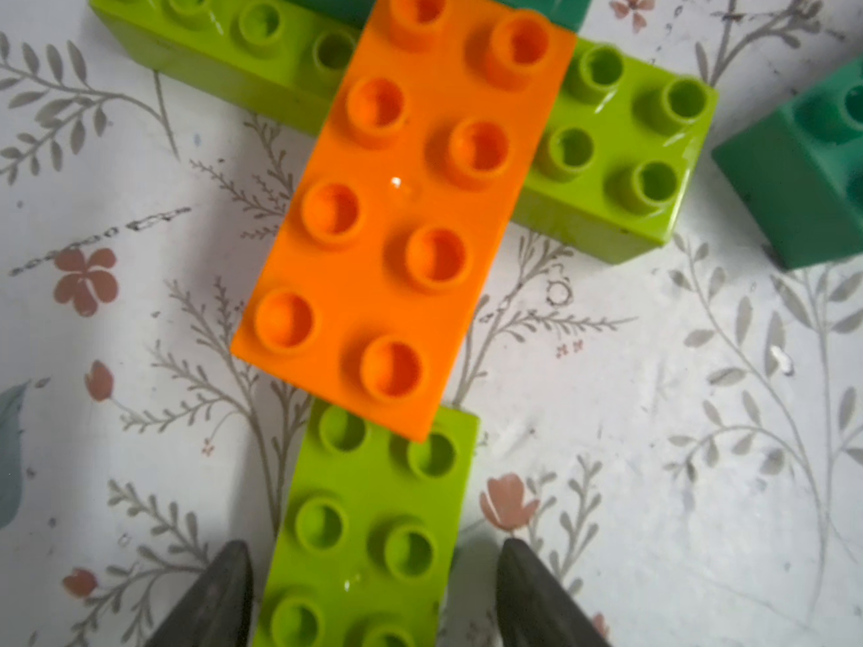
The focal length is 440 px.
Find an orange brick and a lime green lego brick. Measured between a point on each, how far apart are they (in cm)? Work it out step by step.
Orange brick: pixel (374, 274), depth ~ 7.1 cm
Lime green lego brick: pixel (356, 583), depth ~ 7.7 cm
Difference in the image plane ~ 5.0 cm
Depth difference = 7.7 - 7.1 = 0.6 cm
Distance = sqrt(difference in the image plane**2 + depth difference**2) = sqrt(5.0**2 + 0.6**2) = 5.0 cm
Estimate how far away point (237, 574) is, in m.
0.09
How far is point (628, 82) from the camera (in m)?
0.09
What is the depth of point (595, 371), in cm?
9.8
